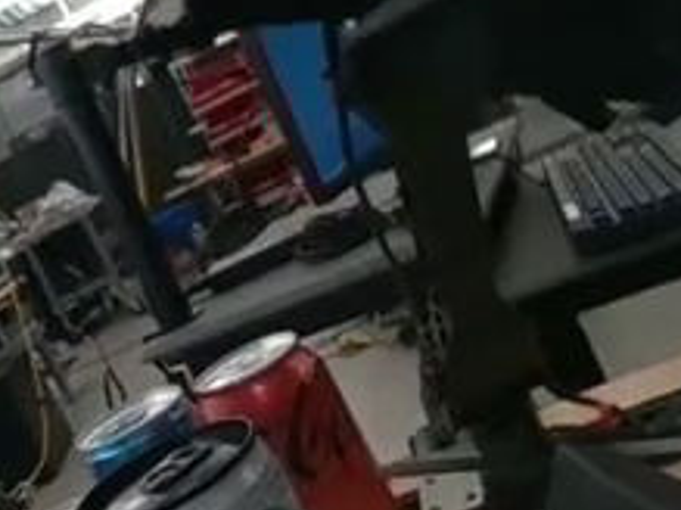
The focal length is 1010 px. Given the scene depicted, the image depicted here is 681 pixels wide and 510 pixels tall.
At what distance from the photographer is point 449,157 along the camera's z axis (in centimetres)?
66.4

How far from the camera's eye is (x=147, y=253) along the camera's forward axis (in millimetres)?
1281

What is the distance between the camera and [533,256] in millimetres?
1182

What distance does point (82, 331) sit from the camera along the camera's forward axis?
5397mm

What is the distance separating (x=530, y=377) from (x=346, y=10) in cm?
54.9

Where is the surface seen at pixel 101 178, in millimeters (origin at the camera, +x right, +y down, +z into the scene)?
(-310, -98, 1271)

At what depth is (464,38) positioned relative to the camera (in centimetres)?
20.9

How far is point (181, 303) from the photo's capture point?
1298mm

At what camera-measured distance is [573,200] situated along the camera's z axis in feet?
3.92

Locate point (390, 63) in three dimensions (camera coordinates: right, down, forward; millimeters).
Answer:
(8, -37, 202)

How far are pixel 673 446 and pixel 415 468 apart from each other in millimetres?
215

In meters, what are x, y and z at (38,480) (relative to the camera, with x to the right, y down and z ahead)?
(-1.392, 1.041, 4.453)

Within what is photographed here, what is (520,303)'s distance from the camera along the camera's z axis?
3.547 ft

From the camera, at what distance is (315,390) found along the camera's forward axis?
45.7 cm
